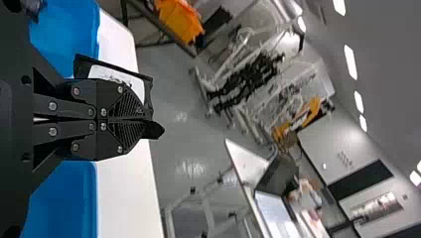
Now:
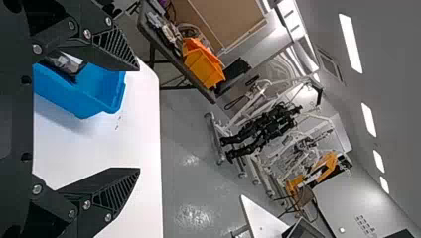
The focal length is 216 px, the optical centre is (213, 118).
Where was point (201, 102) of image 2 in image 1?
[183, 58]
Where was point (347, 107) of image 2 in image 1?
[330, 51]
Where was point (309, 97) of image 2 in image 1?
[292, 43]
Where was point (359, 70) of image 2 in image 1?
[342, 13]
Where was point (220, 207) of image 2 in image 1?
[212, 156]
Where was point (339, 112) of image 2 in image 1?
[323, 56]
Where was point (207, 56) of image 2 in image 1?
[181, 7]
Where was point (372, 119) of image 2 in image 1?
[354, 61]
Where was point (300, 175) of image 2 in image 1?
[286, 121]
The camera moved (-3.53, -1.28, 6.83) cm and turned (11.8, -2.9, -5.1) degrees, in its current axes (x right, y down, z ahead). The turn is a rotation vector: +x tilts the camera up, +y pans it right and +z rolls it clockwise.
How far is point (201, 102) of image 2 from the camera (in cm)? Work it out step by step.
In image 1: (183, 58)
Lens distortion: small
With the camera's turn undone = (183, 58) rotated by (-11.8, 2.9, 5.1) degrees = (198, 102)
Disparity in x = 198 - 201 = -3 px, too small to triangulate
Depth ≈ 412.3 cm
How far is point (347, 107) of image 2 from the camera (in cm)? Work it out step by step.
In image 1: (330, 51)
Lens distortion: small
With the camera's turn undone = (330, 51) rotated by (-11.8, 2.9, 5.1) degrees = (343, 107)
Disparity in x = 343 - 347 = -4 px, too small to triangulate
Depth ≈ 582.6 cm
